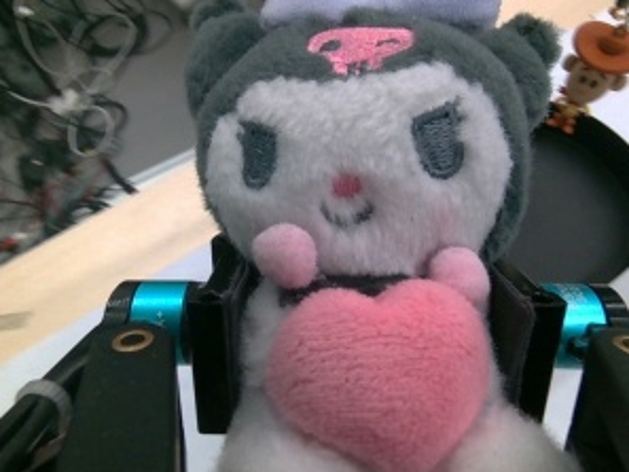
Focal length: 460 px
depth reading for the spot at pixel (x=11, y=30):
44.3 inches
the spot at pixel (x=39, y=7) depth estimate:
50.0 inches
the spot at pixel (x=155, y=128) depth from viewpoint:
47.8 inches
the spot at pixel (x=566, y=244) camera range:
13.0 inches
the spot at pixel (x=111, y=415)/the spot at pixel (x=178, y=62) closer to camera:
The spot at pixel (x=111, y=415)
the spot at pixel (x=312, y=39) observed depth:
2.8 inches
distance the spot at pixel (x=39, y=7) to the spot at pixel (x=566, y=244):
58.4 inches
